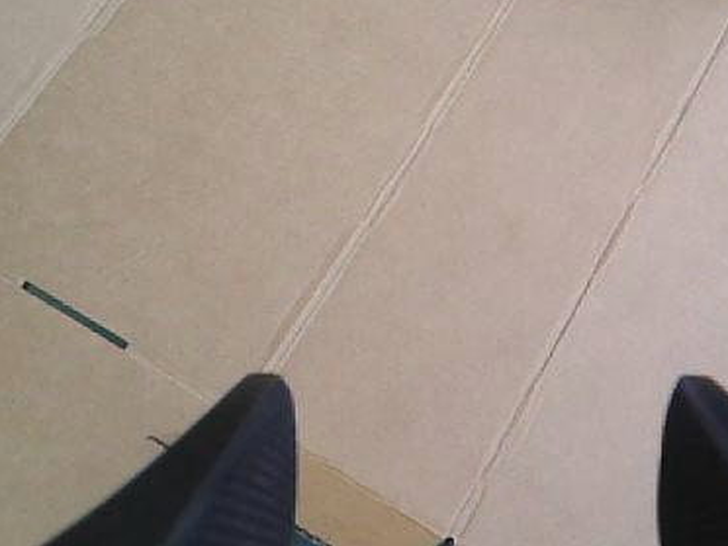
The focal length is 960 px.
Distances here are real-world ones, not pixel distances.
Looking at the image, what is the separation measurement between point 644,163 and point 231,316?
0.192 metres

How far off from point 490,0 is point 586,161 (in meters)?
0.095

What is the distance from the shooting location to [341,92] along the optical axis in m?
0.449

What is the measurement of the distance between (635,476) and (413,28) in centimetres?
22.6

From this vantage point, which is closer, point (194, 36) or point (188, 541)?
point (188, 541)

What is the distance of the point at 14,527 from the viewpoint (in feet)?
1.353

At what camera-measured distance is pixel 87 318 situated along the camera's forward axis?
435mm

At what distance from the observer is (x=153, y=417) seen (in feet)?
1.368

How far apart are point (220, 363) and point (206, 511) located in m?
0.332

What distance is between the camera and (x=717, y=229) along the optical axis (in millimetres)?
403

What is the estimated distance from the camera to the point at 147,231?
0.442 m

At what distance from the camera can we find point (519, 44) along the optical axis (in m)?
0.443

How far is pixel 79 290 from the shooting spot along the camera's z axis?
439mm

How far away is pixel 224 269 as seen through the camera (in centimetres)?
43.2

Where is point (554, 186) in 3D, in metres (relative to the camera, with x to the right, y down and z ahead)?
(0.084, -0.038, 0.420)

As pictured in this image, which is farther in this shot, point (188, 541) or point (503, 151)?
point (503, 151)

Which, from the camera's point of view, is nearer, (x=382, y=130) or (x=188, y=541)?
(x=188, y=541)

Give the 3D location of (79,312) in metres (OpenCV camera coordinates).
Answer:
(-0.121, 0.016, 0.436)

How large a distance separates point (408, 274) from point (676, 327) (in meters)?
0.115

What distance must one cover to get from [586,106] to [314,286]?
0.481 feet

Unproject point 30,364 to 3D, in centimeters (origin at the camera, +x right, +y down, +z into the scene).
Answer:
(-13.9, 3.8, 43.2)
